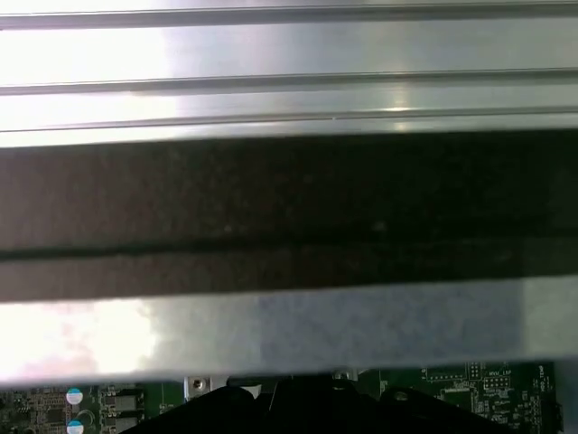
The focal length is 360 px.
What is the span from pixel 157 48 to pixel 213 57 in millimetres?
32

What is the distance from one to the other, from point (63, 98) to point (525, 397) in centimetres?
29.4

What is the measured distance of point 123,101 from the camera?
0.203 m

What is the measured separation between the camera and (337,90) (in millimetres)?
207

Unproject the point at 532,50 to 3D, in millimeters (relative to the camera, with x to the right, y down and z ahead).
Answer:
(143, -100, 207)

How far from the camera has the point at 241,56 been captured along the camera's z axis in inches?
8.00

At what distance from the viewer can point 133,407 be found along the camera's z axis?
0.167 meters

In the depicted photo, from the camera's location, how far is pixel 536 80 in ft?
0.686

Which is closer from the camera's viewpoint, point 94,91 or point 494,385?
point 494,385

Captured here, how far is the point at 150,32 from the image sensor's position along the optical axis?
20.1 cm

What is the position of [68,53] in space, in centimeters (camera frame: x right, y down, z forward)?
(-12.3, -9.4, 19.9)

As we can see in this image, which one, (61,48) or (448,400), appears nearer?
(448,400)

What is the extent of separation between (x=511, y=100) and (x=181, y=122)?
0.631 feet

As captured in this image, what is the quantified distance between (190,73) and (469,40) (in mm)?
163

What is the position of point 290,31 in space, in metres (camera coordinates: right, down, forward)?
(0.002, -0.108, 0.204)

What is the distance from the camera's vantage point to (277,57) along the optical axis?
0.669 ft

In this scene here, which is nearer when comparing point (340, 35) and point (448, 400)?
point (448, 400)

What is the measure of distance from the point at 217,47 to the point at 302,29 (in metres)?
0.050

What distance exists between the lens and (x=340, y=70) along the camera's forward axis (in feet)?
0.675

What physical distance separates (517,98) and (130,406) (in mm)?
266

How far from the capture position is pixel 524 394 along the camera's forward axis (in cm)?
17.9
